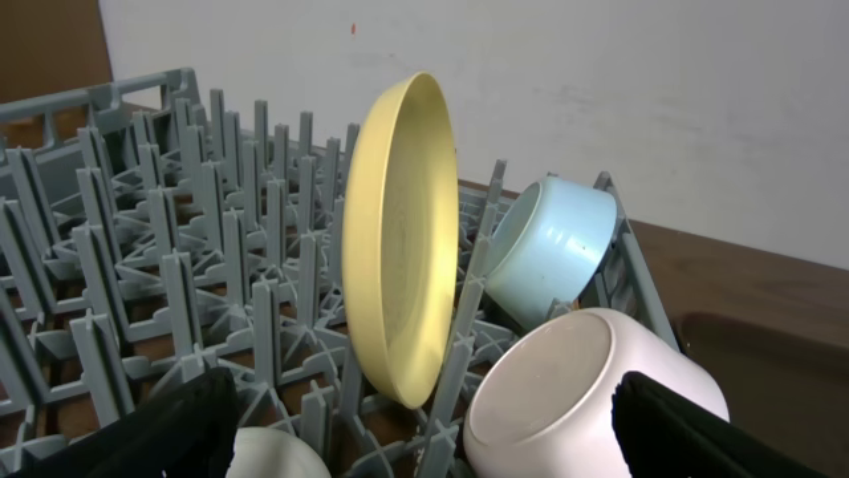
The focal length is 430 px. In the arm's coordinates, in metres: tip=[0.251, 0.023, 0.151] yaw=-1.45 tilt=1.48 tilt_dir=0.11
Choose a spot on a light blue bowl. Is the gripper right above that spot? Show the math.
Light blue bowl: pixel (552, 234)
Going straight down, the gripper lands: below the image
Error right in the image ≈ 0.092 m
Error up in the image ≈ 0.177 m
Image right, in the arm's axes = (cos(yaw), sin(yaw)) = (cos(-1.45), sin(-1.45)) = (0.121, -0.993)
Image up, in the arm's axes = (-sin(yaw), cos(yaw)) = (0.993, 0.121)
Move = error right * image right + error up * image up = 0.092 * (0.121, -0.993) + 0.177 * (0.993, 0.121) = (0.187, -0.070) m
Goal = tip + move = (0.251, 0.023) + (0.187, -0.070) = (0.438, -0.047) m
Distance to move = sqrt(0.187^2 + (-0.070)^2) = 0.200 m
Lined up (within 0.02 m)? 0.200 >= 0.02, so no
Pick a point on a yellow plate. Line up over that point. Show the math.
Yellow plate: pixel (399, 230)
Going straight down, the gripper lands: below the image
Error right in the image ≈ -0.006 m
Error up in the image ≈ 0.166 m
Image right, in the arm's axes = (cos(yaw), sin(yaw)) = (cos(-1.45), sin(-1.45)) = (0.121, -0.993)
Image up, in the arm's axes = (-sin(yaw), cos(yaw)) = (0.993, 0.121)
Move = error right * image right + error up * image up = -0.006 * (0.121, -0.993) + 0.166 * (0.993, 0.121) = (0.164, 0.026) m
Goal = tip + move = (0.251, 0.023) + (0.164, 0.026) = (0.415, 0.049) m
Distance to move = sqrt(0.164^2 + 0.026^2) = 0.166 m
Lined up already (within 0.02 m)? 0.166 >= 0.02, so no
